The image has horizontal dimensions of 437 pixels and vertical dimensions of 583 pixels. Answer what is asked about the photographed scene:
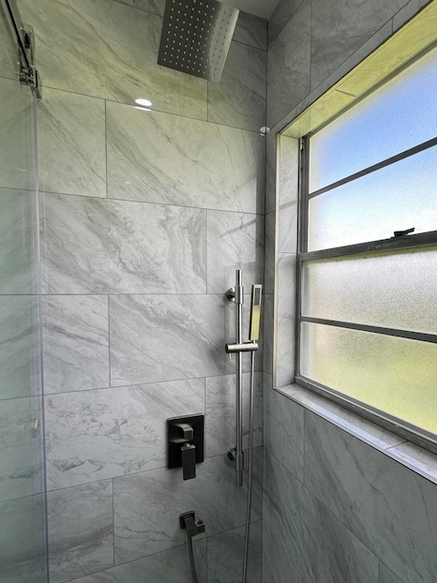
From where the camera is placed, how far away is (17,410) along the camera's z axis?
3.11 ft

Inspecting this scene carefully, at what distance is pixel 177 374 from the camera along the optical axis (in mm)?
1261

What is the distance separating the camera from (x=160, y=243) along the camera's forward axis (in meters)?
1.24

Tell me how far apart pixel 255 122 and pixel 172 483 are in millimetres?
1527

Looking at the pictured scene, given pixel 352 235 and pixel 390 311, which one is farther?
pixel 352 235

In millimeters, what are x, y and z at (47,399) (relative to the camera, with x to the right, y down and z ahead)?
(-578, 374, 1123)

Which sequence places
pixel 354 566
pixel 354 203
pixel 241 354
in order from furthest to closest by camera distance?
pixel 241 354, pixel 354 203, pixel 354 566

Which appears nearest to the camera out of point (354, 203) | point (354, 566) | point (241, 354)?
point (354, 566)

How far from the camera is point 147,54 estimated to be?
4.03ft

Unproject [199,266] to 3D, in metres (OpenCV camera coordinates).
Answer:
(-0.07, -0.10, 1.29)

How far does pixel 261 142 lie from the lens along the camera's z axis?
1390 millimetres

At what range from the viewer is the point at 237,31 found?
4.41ft

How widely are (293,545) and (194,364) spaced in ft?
2.52

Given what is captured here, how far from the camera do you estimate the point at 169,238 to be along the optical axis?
1.25m

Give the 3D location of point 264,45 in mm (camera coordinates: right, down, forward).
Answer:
(207, -1051, 1397)

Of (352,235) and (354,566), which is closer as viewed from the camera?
(354,566)

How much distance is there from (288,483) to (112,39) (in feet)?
5.71

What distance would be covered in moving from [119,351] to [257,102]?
1174mm

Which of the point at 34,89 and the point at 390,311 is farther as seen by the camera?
the point at 34,89

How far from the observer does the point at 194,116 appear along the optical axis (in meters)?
1.29

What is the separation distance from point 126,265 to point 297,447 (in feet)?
3.00

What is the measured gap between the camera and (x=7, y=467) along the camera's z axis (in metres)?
0.88

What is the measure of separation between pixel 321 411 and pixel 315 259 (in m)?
0.57
